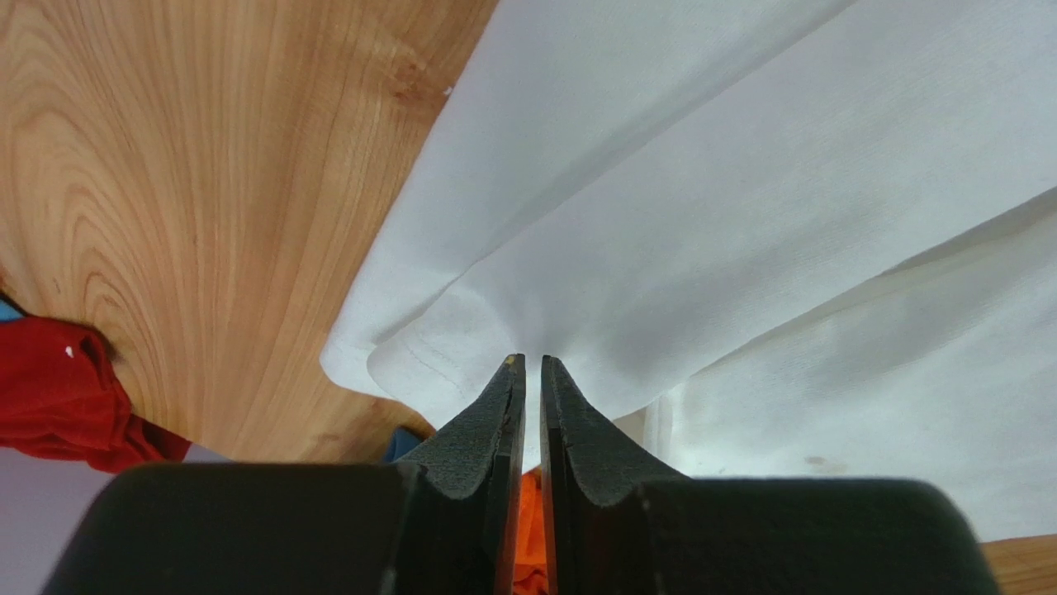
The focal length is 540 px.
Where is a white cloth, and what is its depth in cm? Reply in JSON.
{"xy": [699, 158], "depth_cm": 10.7}
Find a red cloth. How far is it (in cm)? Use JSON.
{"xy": [68, 420], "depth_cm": 30.6}
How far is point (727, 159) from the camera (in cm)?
10.4
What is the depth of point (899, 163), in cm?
9.4
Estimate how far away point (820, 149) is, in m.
0.096
